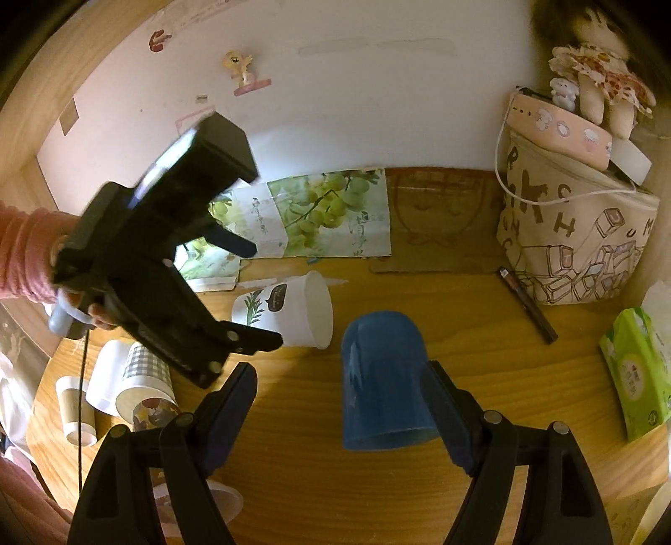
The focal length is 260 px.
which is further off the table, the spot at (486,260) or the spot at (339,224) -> The spot at (339,224)
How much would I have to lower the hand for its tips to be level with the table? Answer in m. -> 0.095 meters
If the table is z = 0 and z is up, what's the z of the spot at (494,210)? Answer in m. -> 0.037 meters
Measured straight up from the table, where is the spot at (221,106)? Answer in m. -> 0.226 meters
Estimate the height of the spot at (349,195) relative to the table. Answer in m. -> 0.066 meters
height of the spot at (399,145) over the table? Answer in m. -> 0.129 meters
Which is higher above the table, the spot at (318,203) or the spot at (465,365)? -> The spot at (318,203)
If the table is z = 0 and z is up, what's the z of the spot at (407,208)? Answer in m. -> 0.039 meters
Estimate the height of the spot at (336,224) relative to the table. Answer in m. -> 0.021 meters
